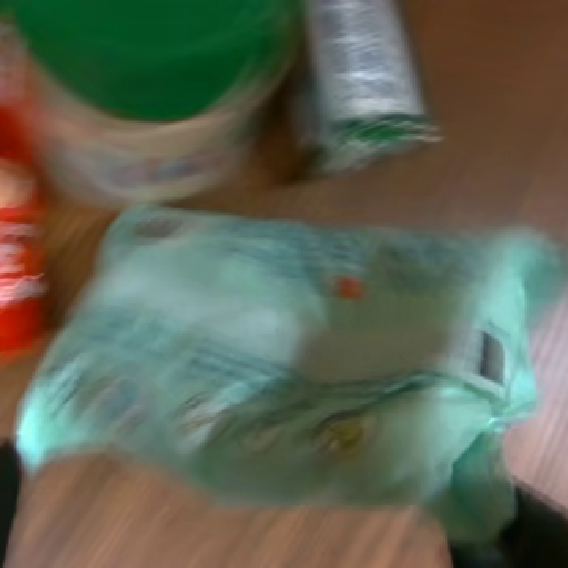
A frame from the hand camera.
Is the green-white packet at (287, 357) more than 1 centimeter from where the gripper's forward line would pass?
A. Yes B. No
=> A. Yes
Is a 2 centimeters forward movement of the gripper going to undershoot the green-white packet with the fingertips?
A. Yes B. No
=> A. Yes
